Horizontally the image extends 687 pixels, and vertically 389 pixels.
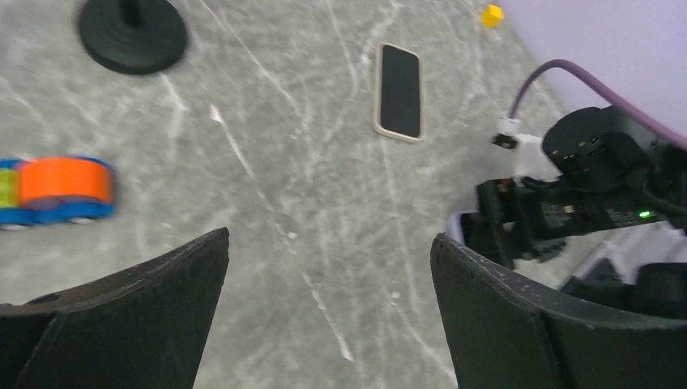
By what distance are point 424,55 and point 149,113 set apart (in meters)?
0.408

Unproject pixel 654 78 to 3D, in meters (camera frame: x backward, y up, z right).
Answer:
(-0.563, 0.193, 0.507)

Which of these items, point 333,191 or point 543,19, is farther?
point 543,19

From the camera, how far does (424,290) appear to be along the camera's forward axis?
432 millimetres

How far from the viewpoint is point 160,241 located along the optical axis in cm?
34.2

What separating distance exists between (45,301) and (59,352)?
0.99 inches

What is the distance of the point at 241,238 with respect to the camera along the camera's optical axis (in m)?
0.371

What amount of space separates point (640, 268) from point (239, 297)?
0.493 m

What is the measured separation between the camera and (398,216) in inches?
17.74

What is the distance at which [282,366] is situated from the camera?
349 mm

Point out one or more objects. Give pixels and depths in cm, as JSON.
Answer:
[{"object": "toy car", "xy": [57, 190], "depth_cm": 27.8}]

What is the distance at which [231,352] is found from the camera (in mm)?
336

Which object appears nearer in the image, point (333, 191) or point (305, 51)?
point (333, 191)

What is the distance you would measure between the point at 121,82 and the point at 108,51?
0.104 ft

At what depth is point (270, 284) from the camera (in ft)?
1.207

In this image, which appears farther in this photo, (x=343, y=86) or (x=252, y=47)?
(x=343, y=86)

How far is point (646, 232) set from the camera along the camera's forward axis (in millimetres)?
632

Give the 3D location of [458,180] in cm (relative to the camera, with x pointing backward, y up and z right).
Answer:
(-50.6, 2.4, 16.9)
